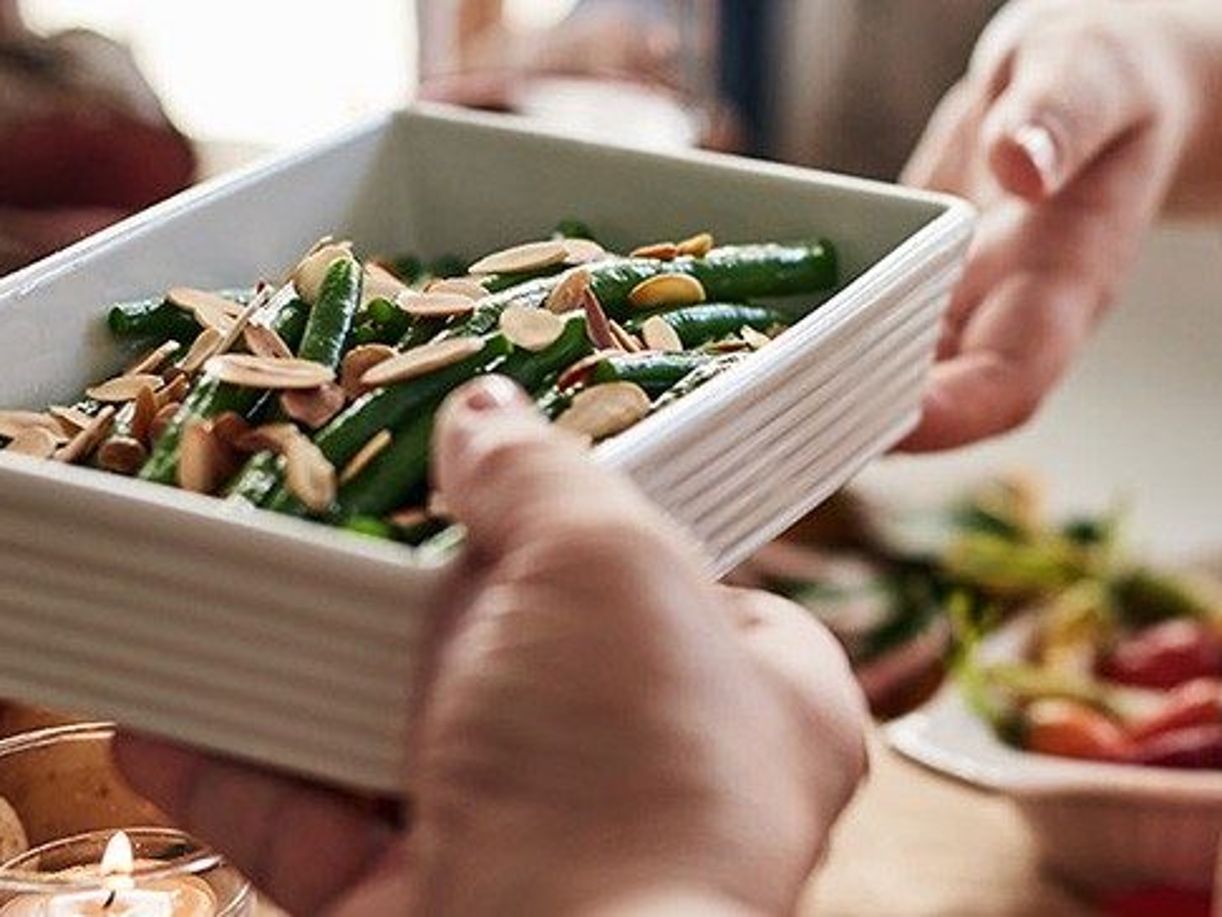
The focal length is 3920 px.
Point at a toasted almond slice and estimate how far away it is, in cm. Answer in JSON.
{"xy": [422, 361], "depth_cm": 81.6}
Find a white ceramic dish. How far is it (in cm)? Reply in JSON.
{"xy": [245, 573], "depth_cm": 72.7}
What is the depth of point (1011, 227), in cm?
115.4
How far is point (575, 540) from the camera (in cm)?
71.1
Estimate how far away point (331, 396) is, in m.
0.81
